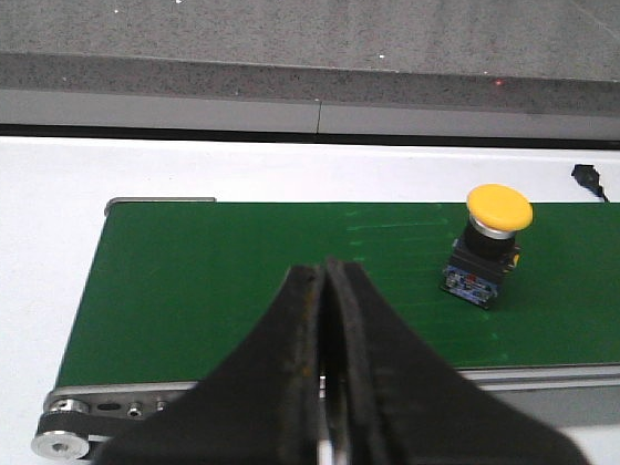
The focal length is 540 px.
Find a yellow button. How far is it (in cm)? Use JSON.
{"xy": [495, 205], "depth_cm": 32.3}
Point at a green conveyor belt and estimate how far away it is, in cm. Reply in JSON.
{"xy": [185, 276], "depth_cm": 35.7}
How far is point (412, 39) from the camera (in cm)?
62.9
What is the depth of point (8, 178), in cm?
51.8
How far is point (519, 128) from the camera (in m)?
0.632
